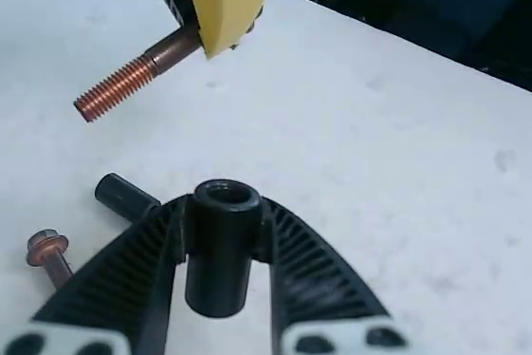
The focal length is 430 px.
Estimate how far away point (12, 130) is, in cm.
27.4
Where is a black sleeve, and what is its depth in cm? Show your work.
Pixel: (220, 260)
Opposite edges: (201, 314), (232, 180)
Apparent span = √((232 − 201)² + (314 − 180)²) = 138 px
True span ≈ 4.4 cm
Distance = focal length × true span ÷ apparent span = 430 × 4.4 ÷ 138 = 13.7 cm
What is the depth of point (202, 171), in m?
0.268
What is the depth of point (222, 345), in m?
0.199
